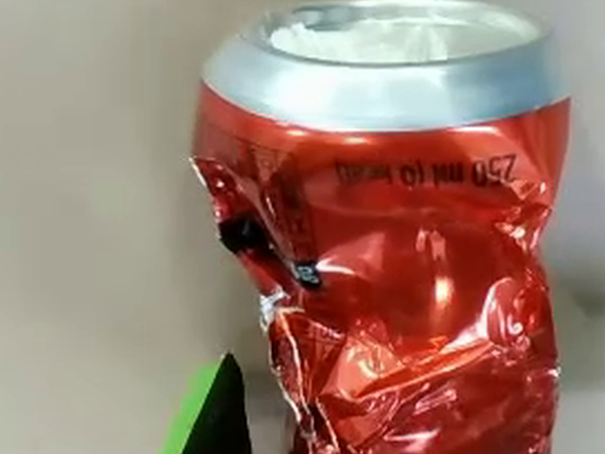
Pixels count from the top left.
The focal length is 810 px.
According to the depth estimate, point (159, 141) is 14.7 cm from the camera.
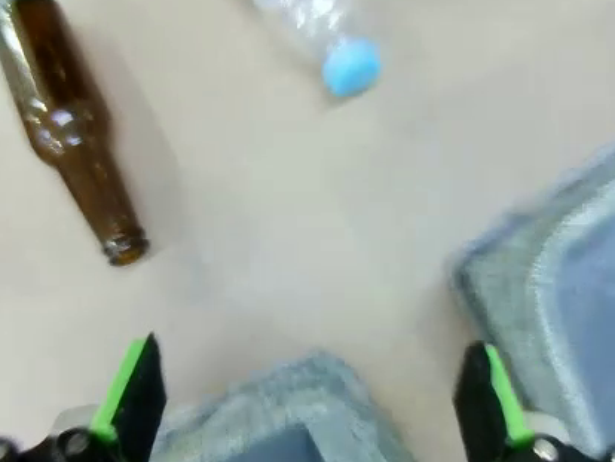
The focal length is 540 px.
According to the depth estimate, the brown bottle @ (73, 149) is 28.8 cm from the camera.
